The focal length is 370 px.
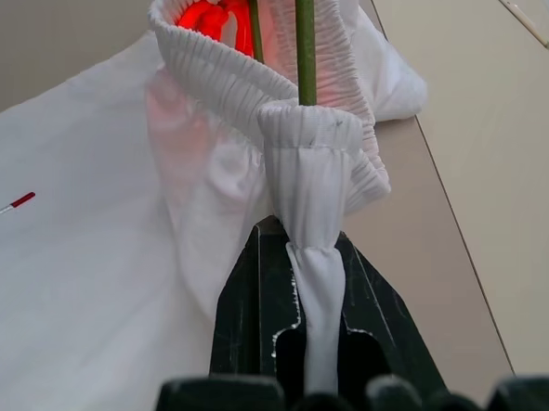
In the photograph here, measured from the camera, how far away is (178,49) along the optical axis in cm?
11.2

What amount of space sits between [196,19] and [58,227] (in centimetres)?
15.3

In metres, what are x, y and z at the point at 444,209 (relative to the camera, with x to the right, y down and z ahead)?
(0.147, 0.003, 0.318)

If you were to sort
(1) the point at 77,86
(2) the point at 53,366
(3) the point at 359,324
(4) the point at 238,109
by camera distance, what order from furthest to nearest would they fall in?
(1) the point at 77,86, (2) the point at 53,366, (4) the point at 238,109, (3) the point at 359,324

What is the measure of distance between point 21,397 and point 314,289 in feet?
0.619

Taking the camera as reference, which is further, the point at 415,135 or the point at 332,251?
the point at 415,135

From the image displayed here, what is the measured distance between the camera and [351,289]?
0.063 meters

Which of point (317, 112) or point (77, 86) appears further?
point (77, 86)

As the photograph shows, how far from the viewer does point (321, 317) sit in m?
0.061

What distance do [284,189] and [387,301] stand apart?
0.027m

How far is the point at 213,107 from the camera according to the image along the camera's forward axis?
121 millimetres

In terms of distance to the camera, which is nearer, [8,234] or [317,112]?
[317,112]

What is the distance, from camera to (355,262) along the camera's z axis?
2.66 inches

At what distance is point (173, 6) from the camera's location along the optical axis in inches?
4.90

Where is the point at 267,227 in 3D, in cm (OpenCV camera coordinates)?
(-0.1, 0.4, 7.4)

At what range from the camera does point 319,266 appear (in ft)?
0.214

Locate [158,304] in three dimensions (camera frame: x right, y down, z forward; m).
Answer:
(-0.068, 0.058, 0.214)

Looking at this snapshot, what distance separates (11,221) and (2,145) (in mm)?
53

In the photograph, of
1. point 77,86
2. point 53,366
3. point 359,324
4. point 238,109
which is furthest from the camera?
point 77,86

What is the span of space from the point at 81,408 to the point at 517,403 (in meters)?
0.197

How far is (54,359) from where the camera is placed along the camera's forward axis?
183 millimetres

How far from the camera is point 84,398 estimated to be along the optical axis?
0.180m
